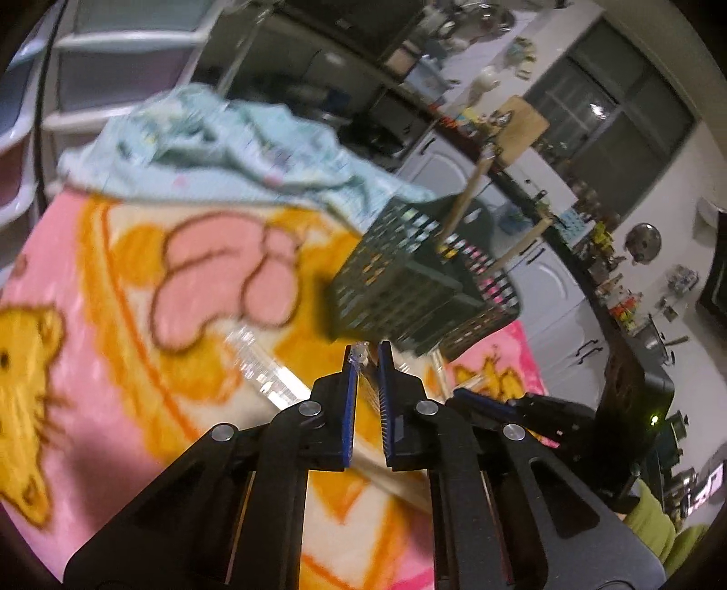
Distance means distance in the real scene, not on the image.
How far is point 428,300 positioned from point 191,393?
19.2 cm

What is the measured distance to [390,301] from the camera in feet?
0.731

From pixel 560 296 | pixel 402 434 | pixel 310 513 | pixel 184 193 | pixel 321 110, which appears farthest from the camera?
pixel 560 296

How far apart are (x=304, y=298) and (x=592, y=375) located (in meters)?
1.095

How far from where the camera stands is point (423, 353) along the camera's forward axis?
12.01 inches

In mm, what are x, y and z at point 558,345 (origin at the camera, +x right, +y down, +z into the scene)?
(978, 279, 1137)

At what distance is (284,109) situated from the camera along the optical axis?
0.400m

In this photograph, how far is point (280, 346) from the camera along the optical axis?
0.708 ft

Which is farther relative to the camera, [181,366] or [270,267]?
[270,267]

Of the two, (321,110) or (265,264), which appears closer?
(265,264)

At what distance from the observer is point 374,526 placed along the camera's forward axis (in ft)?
0.511

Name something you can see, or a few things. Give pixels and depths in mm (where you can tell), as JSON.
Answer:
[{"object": "chopstick wrapper", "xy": [361, 354]}, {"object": "pale blue cloth", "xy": [236, 145], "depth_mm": 290}]

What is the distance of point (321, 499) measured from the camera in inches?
6.04

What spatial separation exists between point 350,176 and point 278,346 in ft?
0.972

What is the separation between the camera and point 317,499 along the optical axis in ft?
0.498

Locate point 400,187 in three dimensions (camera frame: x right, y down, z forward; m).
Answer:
(0.084, -0.230, 0.602)

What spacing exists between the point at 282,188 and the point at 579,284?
1502mm

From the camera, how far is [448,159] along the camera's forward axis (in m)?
1.305
